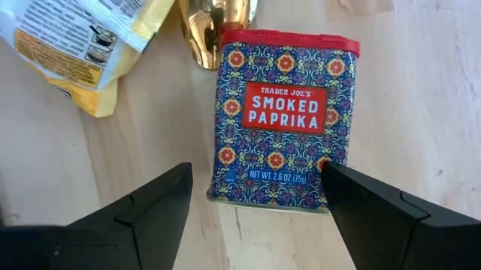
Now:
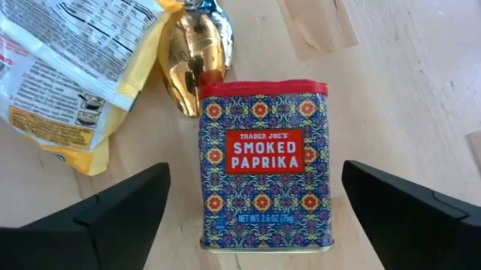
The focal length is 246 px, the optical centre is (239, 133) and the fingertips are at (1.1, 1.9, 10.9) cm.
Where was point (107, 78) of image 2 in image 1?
[121, 12]
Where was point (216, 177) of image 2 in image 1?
[231, 129]
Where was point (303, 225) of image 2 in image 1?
[315, 187]
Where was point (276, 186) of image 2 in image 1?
[292, 145]
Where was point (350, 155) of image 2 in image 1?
[366, 127]
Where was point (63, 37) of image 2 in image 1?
out of view
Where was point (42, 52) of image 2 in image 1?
out of view
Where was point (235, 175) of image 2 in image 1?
[251, 130]
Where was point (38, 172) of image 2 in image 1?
[42, 107]
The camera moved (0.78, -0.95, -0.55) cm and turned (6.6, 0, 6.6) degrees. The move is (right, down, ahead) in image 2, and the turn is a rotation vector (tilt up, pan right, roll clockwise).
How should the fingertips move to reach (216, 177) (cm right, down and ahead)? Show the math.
In image 1: (231, 129)
Lens distortion: small
With the camera's turn undone = (231, 129) rotated by (-6.6, 0, -6.6) degrees = (232, 158)
Parallax in y = 158 - 177 = -19 px
Pixels from centre = 158 - 133 = 25 px
Depth = (focal length × move down - pixels from centre × move ahead) / parallax = (246 × (-0.95) - 25 × (-0.55)) / (-19) = (-233.7 - (-13.75)) / (-19) = -219.95 / (-19) = 11.6 cm
Right of the camera = (x - centre x) × depth / focal length = (216 - 239) × 11.6 / 246 = -1.1 cm
Down from the camera = (y - centre y) × depth / focal length = (177 - 133) × 11.6 / 246 = 2.1 cm
Offset = (right, down, depth) - fingertips = (-1.1, 2.1, 11.6) - (1.1, 1.9, 10.9) = (-2.2, 0.2, 0.7) cm
Would closing now pinch that exact spot? maybe
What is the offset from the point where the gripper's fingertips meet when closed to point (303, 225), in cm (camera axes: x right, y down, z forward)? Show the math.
In image 1: (315, 187)
Lens distortion: small
With the camera's turn undone = (315, 187) rotated by (-6.6, 0, -6.6) degrees = (325, 208)
Parallax in x = 325 - 303 = 22 px
Pixels from centre = 325 - 239 = 86 px
Depth = (focal length × move right - pixels from centre × move ahead) / parallax = (246 × 0.78 - 86 × (-0.55)) / 22 = (191.88 - (-47.3)) / 22 = 239.18 / 22 = 10.9 cm
Right of the camera = (x - centre x) × depth / focal length = (303 - 239) × 10.9 / 246 = 2.8 cm
Down from the camera = (y - centre y) × depth / focal length = (225 - 133) × 10.9 / 246 = 4.1 cm
Offset = (right, down, depth) - fingertips = (2.8, 4.1, 10.9) - (1.1, 1.9, 10.9) = (1.7, 2.2, 0.0) cm
Would closing now pinch that exact spot? no
